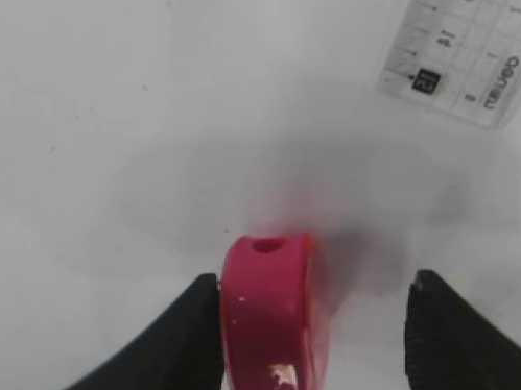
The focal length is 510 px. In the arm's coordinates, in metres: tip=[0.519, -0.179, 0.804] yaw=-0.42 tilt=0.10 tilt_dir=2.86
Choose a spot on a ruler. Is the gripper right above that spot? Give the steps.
Ruler: pixel (488, 11)
Spot straight below the gripper: (312, 286)
Gap right in the picture: about 0.035 m
Gap up in the picture: about 0.061 m
Picture right, in the arm's axes = (cos(yaw), sin(yaw)) = (cos(-0.42), sin(-0.42)) = (0.913, -0.408)
Picture up, in the arm's axes = (-sin(yaw), cos(yaw)) = (0.408, 0.913)
Move = gap right * picture right + gap up * picture up = 0.035 * (0.913, -0.408) + 0.061 * (0.408, 0.913) = (0.057, 0.041) m
New position = tip + move = (0.519, -0.179) + (0.057, 0.041) = (0.576, -0.138) m
Length of the move = sqrt(0.057^2 + 0.041^2) = 0.070 m
Lined up (within 0.02 m)? 0.070 >= 0.02, so no
